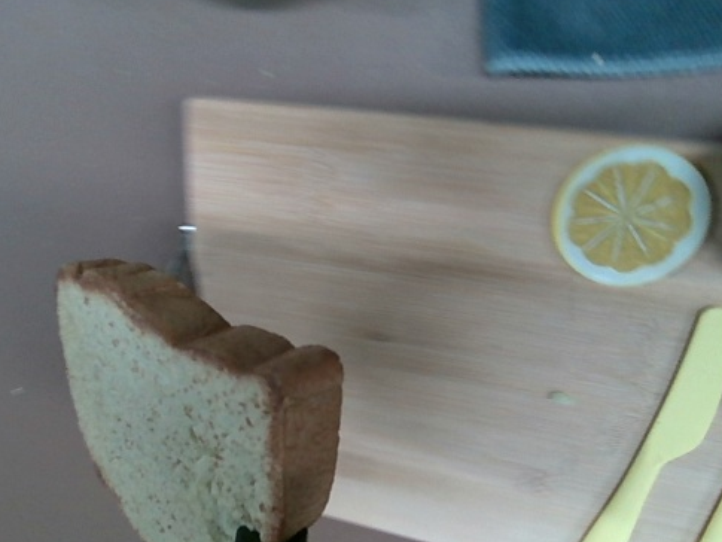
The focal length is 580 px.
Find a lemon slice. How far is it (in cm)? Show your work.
Pixel: (633, 206)
Edge pixels: (631, 146), (631, 285)
Apparent size = 285 - 146 = 139 px
True size ≈ 5.8 cm
Distance from the camera = focal length * true size / apparent size = 580 * 5.8 / 139 = 24.2 cm
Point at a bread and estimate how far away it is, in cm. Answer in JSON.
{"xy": [210, 419], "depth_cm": 15.2}
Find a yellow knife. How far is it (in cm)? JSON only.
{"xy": [687, 411], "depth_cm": 26.5}
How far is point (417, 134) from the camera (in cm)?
25.2
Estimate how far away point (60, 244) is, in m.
0.349
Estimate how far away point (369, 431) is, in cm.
32.7
